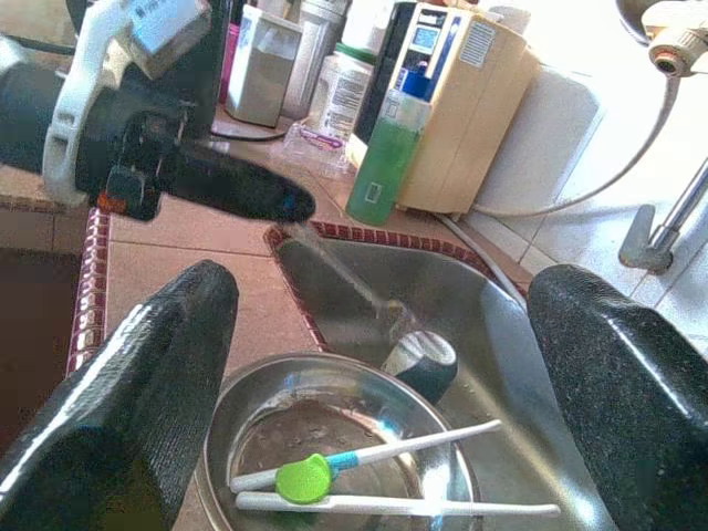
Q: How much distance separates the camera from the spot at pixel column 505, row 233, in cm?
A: 70.0
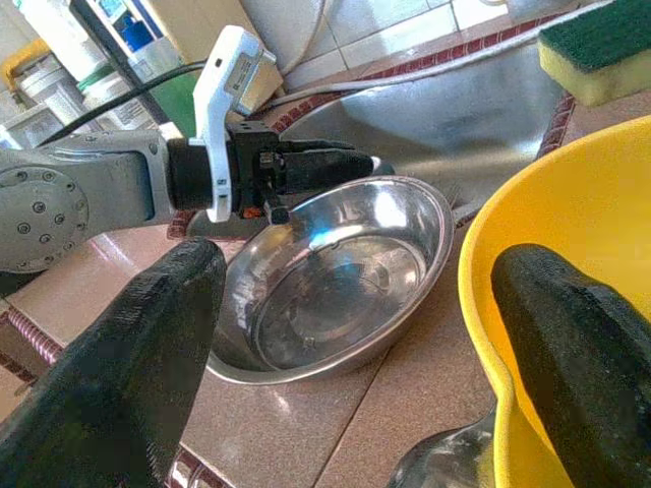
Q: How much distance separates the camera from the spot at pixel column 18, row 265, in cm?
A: 19.1
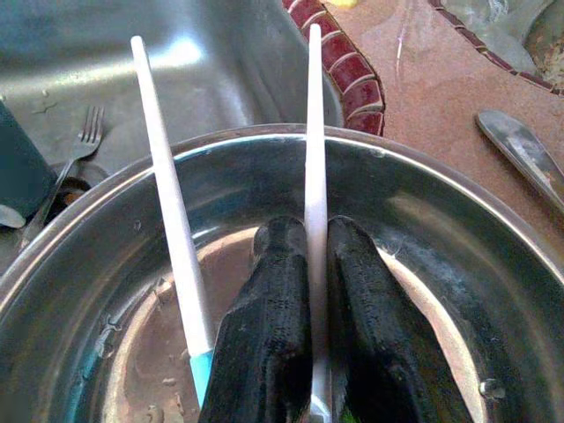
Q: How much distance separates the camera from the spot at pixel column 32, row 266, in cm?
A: 10.6
